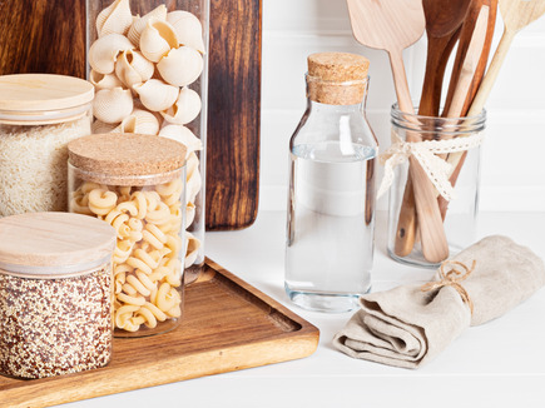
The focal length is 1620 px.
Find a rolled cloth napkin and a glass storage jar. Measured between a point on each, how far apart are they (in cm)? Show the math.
Rolled cloth napkin: at (441, 303), depth ≈ 124.1 cm
Glass storage jar: at (153, 45), depth ≈ 127.4 cm
Offset in the image plane ≈ 29.8 cm
Depth offset = 127.4 - 124.1 = 3.3 cm
Distance = √(offset in the image plane² + depth offset²) = √(29.8² + 3.3²) = 30.0 cm
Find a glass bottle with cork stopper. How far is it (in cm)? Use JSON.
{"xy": [332, 188], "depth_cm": 128.4}
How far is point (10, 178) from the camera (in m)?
1.228
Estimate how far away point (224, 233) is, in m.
1.481
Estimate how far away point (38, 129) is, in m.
1.232
